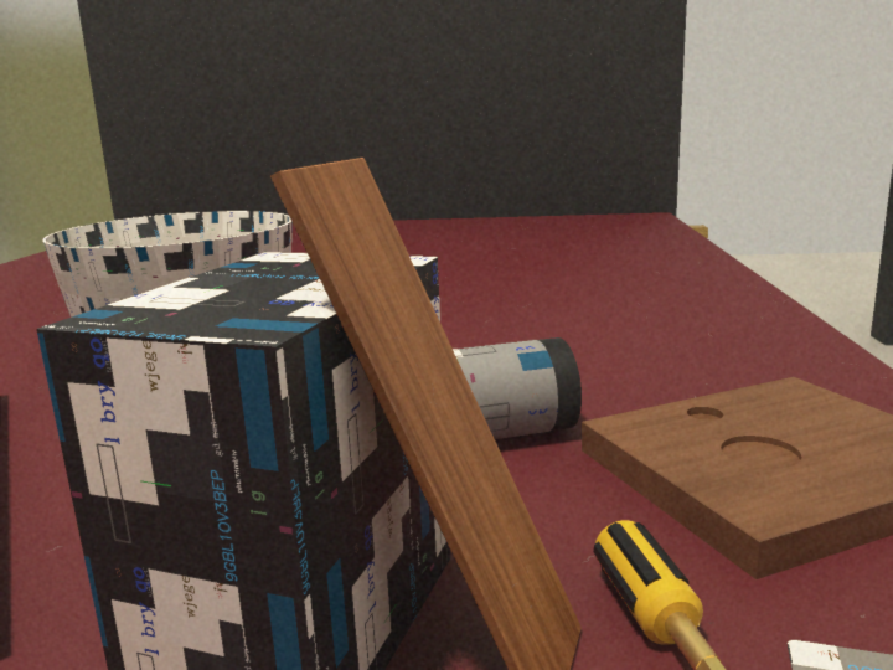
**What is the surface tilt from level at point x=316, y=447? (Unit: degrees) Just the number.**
90

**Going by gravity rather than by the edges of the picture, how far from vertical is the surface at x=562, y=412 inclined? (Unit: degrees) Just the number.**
16

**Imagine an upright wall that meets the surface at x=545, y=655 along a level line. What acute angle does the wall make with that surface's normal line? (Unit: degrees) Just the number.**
66

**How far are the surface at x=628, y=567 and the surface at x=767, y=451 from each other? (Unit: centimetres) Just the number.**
14.6

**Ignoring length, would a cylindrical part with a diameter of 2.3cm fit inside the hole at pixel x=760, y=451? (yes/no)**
Yes

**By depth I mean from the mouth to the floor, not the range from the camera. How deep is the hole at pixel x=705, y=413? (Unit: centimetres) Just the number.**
0.5

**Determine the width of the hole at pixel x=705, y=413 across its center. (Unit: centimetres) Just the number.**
2.0

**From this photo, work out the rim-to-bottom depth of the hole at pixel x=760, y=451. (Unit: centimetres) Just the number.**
0.4

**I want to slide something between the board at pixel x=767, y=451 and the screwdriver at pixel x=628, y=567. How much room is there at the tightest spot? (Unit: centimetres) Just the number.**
3.5

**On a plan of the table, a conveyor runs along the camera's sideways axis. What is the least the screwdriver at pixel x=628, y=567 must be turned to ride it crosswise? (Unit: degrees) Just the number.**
9

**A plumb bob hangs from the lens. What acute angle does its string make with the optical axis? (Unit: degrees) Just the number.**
73

